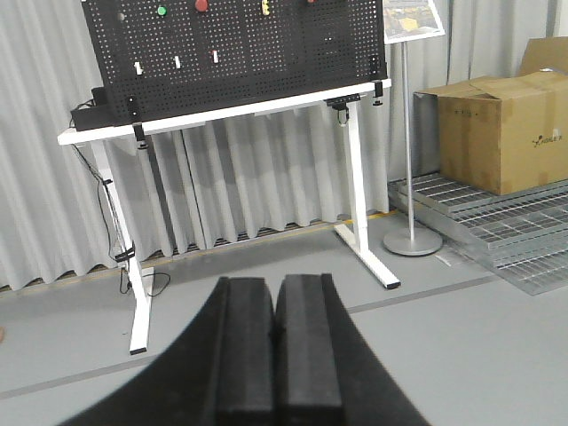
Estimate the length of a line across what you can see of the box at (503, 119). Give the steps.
Physical size ≈ 53.3 cm
Opposite edges: (502, 79), (507, 192)
Apparent size = √((507 - 502)² + (192 - 79)²) = 113 px
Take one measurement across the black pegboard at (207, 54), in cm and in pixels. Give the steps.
Physical size ≈ 96.7 cm
Opposite edges: (98, 62), (382, 42)
Apparent size = √((382 - 98)² + (62 - 42)²) = 285 px
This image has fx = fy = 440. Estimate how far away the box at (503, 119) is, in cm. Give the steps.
Distance = focal length · physical size / apparent size = 440 · 53.3 / 113 = 207.5 cm
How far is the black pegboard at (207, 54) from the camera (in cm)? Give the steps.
Distance = focal length · physical size / apparent size = 440 · 96.7 / 285 = 149.3 cm
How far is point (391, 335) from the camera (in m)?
1.529
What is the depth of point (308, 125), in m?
2.300
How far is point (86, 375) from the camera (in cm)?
154.9
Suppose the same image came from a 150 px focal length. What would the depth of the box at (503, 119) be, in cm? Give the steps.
Distance = focal length · physical size / apparent size = 150 · 53.3 / 113 = 70.8 cm
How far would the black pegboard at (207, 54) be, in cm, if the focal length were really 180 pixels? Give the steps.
Distance = focal length · physical size / apparent size = 180 · 96.7 / 285 = 61.1 cm
